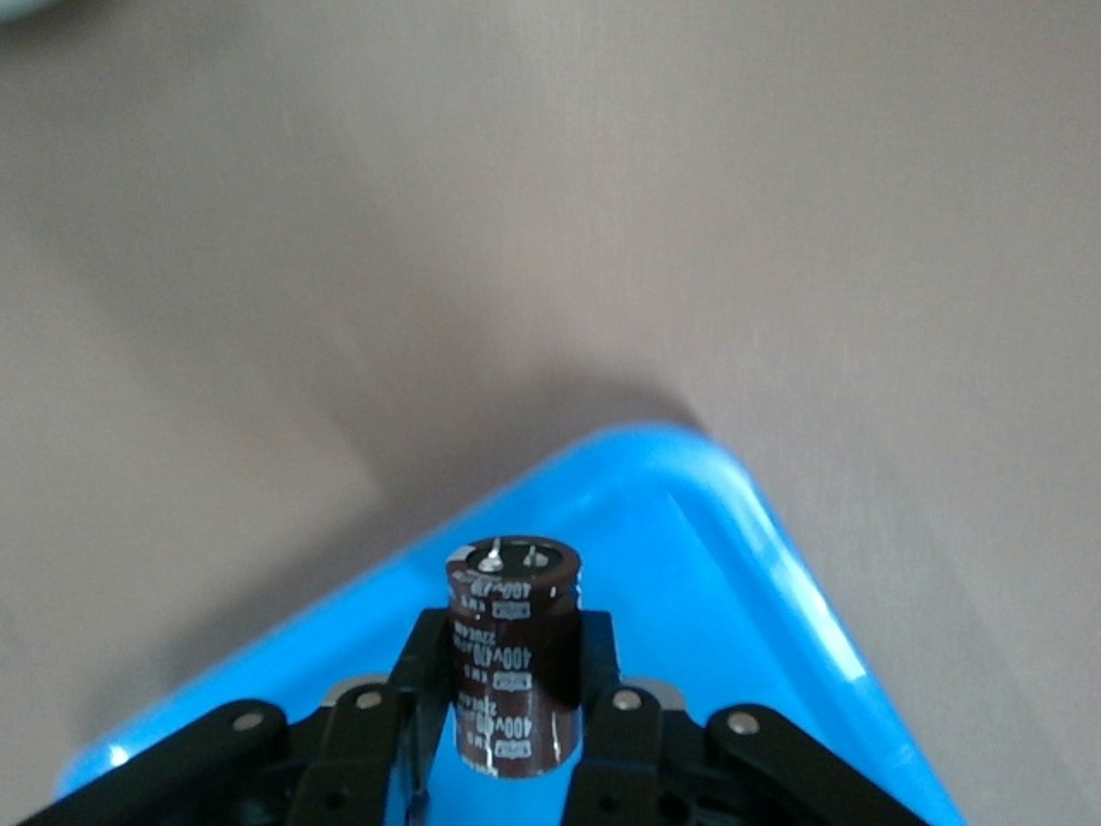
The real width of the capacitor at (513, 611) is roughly 2.7 cm.
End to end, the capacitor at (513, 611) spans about 5.1 cm.
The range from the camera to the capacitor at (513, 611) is 13.4 cm.
